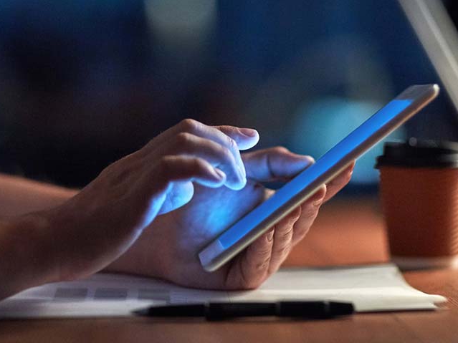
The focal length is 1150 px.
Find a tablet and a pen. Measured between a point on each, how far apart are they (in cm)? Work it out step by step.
Tablet: pixel (315, 177), depth ≈ 73.1 cm
Pen: pixel (250, 309), depth ≈ 73.3 cm
Difference in the image plane ≈ 9.4 cm
Depth difference = 73.3 − 73.1 = 0.2 cm
Total distance = √(difference in the image plane² + depth difference²) = √(9.4² + 0.2²) = 9.4 cm
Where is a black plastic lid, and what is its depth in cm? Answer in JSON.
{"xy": [427, 155], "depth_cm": 92.4}
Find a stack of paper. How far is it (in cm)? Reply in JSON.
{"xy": [163, 293], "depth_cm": 80.6}
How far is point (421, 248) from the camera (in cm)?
92.7
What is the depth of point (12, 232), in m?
0.733
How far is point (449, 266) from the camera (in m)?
0.926
